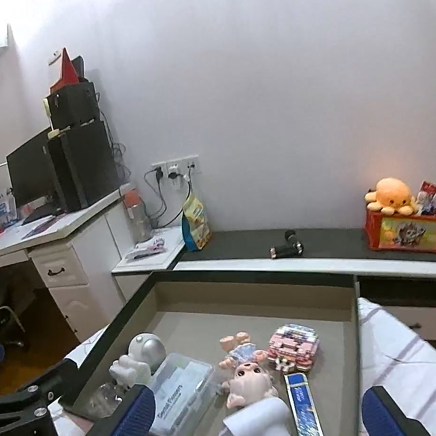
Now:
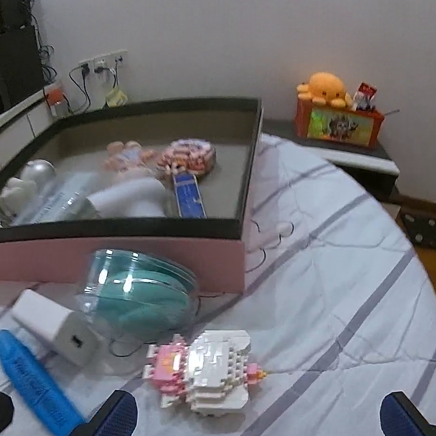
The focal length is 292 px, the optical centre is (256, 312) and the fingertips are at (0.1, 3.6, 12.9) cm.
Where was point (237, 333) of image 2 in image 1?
out of view
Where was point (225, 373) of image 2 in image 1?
out of view
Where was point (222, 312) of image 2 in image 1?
out of view
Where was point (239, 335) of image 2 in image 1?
out of view
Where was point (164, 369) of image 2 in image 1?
out of view
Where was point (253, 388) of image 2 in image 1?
out of view
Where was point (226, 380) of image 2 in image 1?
out of view
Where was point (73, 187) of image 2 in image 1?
[190, 381]
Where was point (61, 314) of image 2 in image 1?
out of view
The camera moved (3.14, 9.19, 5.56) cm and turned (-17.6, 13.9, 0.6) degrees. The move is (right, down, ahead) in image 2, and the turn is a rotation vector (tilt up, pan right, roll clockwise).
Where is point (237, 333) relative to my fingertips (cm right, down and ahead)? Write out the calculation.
Match in image 1: out of view, so can't triangulate
Estimated depth ≈ 15.0 cm
Right of the camera = (x − centre x) × depth / focal length = (237 − 256) × 15.0 / 292 = -1.0 cm
Down from the camera = (y − centre y) × depth / focal length = (333 − 312) × 15.0 / 292 = 1.1 cm
From the fingertips = (right, down, depth) − fingertips = (-1.0, 1.1, 15.0) − (0.1, 3.6, 12.9) = (-1.1, -2.5, 2.1) cm
Between the fingers? no
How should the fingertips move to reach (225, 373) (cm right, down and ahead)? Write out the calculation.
Match in image 1: out of view, so can't triangulate
Estimated depth ≈ 13.0 cm
Right of the camera = (x − centre x) × depth / focal length = (225 − 256) × 13.0 / 292 = -1.4 cm
Down from the camera = (y − centre y) × depth / focal length = (373 − 312) × 13.0 / 292 = 2.7 cm
From the fingertips = (right, down, depth) − fingertips = (-1.4, 2.7, 13.0) − (0.1, 3.6, 12.9) = (-1.5, -0.9, 0.1) cm
Between the fingers? yes
